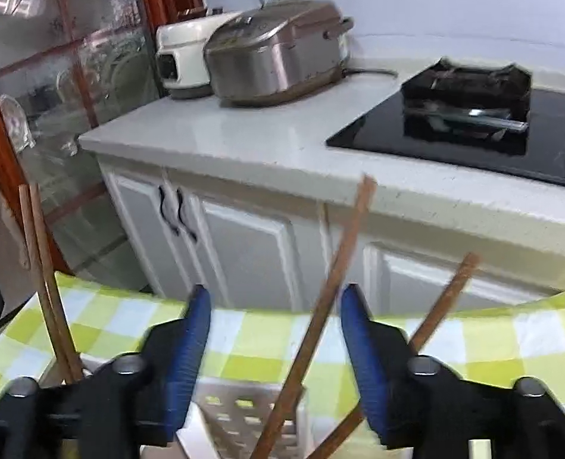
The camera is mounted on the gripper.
| depth margin the spot at pixel (203, 175) over the spot at pixel (105, 381) | 571 millimetres |
| the spot at pixel (97, 118) depth (from camera) | 1094 millimetres |
| measured depth of the spot at pixel (321, 100) | 707 millimetres |
